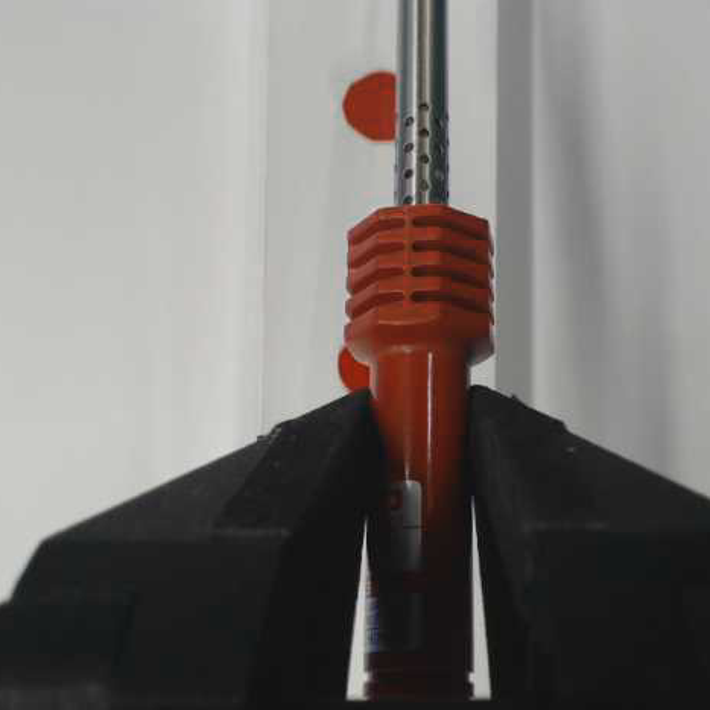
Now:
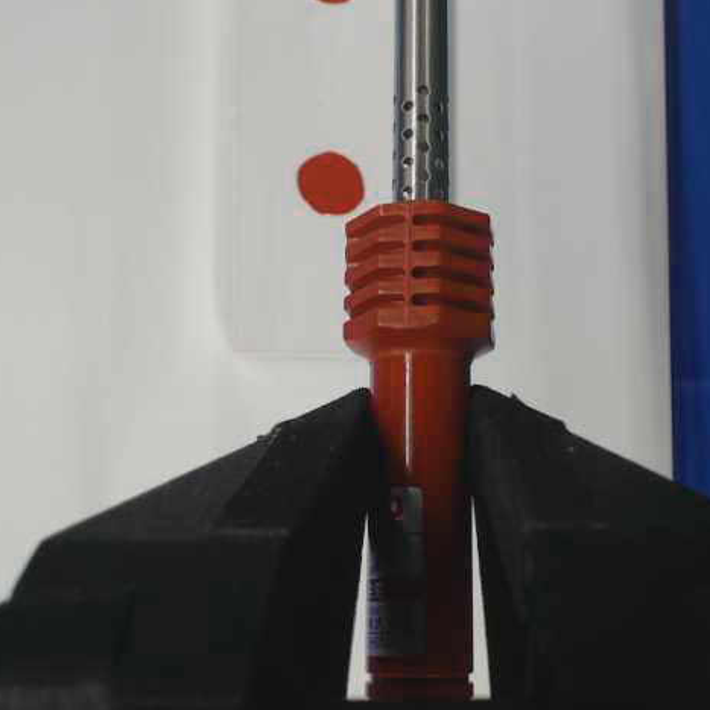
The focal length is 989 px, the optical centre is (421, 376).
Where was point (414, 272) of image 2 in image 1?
moved
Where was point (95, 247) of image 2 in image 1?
[90, 417]
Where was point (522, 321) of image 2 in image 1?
hidden
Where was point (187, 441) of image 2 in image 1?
hidden
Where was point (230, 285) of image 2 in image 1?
hidden
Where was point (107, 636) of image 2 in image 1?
on the gripper
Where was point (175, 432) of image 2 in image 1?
hidden
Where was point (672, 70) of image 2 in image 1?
out of view
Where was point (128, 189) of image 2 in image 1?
[130, 346]
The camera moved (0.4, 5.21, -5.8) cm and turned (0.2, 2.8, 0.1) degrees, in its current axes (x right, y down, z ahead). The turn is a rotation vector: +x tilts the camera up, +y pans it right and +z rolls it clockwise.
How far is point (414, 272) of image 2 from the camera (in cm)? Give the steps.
Match in image 1: it moved, so can't triangulate
Depth by eye ~ 15.2 cm
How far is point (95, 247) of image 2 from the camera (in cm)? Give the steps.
Match in image 1: (90, 417)
Lens distortion: small
With the camera's turn undone = (90, 417) rotated by (-0.2, -2.8, -0.1) degrees = (35, 422)
Disparity in y = 422 - 247 = 175 px
Pixels from centre = 422 - 376 = 46 px
Depth = (focal length * move down - pixels from centre * move ahead) / disparity = (989 * 5.21 - 46 * (-5.8)) / 175 = (5152.69 - (-266.8)) / 175 = 5419.49 / 175 = 31.0 cm
